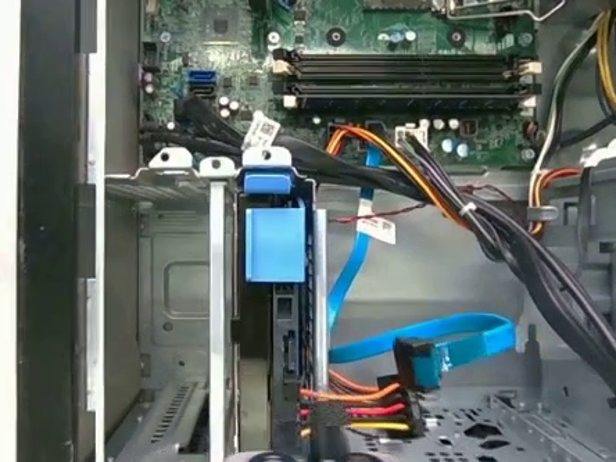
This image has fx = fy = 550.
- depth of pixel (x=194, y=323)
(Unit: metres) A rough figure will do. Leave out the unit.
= 0.35
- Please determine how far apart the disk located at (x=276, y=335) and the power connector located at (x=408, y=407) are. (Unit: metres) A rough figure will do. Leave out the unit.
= 0.06
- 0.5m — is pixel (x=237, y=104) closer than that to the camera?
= Yep.
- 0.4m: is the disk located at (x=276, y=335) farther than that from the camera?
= Nope.
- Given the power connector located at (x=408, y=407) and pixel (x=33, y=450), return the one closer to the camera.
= pixel (x=33, y=450)
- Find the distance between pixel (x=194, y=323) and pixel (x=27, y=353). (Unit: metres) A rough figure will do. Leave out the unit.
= 0.18
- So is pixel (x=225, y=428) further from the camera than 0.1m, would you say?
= Yep.
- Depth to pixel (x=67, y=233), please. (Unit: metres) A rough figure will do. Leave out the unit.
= 0.17
